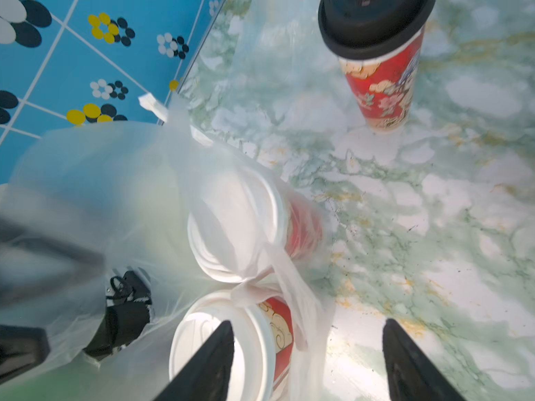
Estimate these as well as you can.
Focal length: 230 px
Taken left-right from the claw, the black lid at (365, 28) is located 4.4 cm to the right.
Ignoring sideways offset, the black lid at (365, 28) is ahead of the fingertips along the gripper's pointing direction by 14.1 cm.
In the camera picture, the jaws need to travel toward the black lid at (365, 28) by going up.
